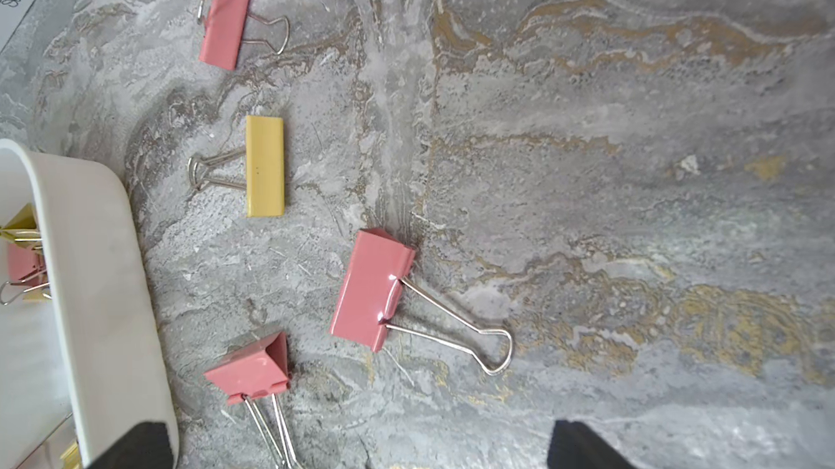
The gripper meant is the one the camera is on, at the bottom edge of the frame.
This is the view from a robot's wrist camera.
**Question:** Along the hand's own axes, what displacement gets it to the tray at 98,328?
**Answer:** left 0.159 m; down 0.085 m; forward 0.129 m

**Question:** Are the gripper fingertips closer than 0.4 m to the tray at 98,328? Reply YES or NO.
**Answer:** YES

